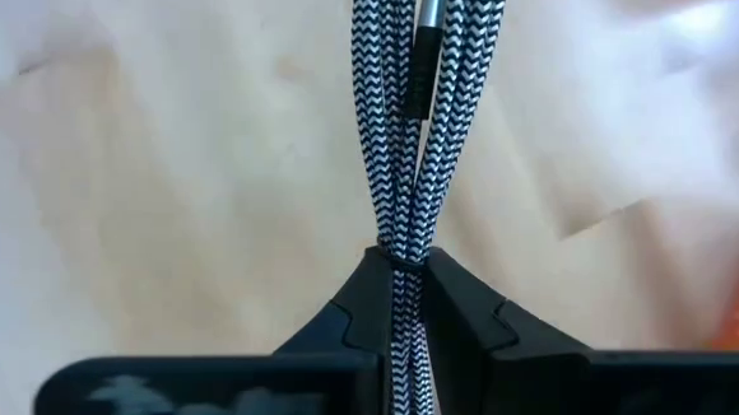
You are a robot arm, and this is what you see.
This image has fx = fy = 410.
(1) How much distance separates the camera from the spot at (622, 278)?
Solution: Approximately 170 mm
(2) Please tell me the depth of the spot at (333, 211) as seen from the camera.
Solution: Approximately 156 mm
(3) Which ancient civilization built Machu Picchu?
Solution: Machu Picchu was built by the Inca in the fifteenth century.
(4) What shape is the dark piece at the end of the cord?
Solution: Roughly a narrow cylinder.
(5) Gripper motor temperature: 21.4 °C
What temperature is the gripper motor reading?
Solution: The gripper motor is reading 21.4 °C.
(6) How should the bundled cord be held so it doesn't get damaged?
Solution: Grip it gently, without crushing or sharply bending it.
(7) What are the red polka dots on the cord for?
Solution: It has black and white zigzags, not red dots.
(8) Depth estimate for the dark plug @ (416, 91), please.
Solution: Approximately 87 mm
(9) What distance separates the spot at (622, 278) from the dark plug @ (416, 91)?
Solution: Approximately 138 mm
